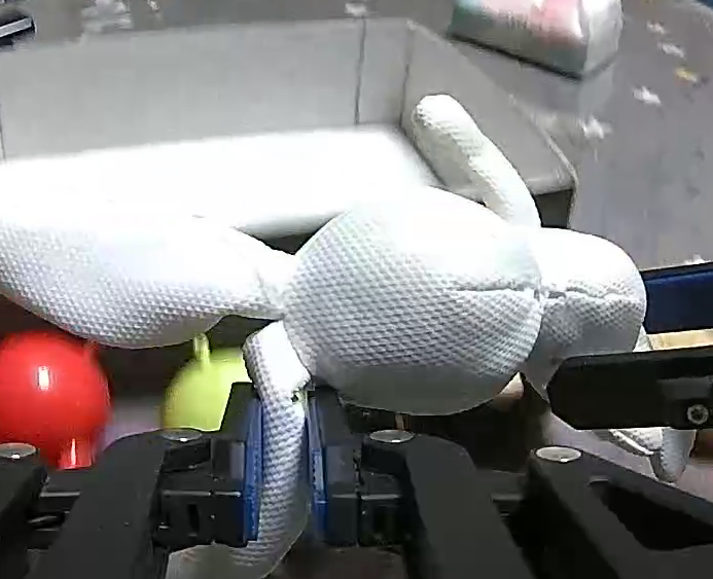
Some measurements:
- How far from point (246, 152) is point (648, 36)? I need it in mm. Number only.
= 434
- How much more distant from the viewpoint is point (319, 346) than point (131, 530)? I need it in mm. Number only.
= 82
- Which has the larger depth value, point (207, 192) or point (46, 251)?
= point (207, 192)
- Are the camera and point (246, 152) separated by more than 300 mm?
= yes
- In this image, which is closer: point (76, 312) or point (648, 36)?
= point (76, 312)
